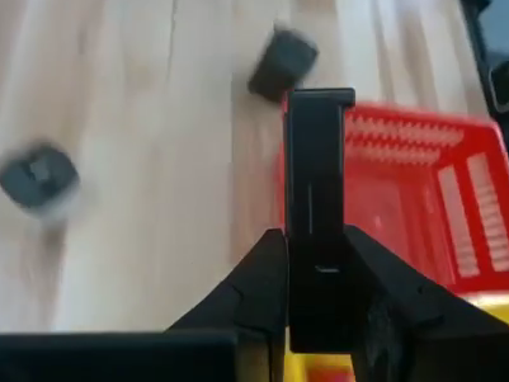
Input: What's the actual width across the black block at (290, 55)? Reply in plain English.
Output: The black block at (290, 55) is roughly 2.8 centimetres across.
Input: What is the longest dimension of the black block at (290, 55)? Reply in plain English.
Output: In real life, the black block at (290, 55) is about 4.6 centimetres long.
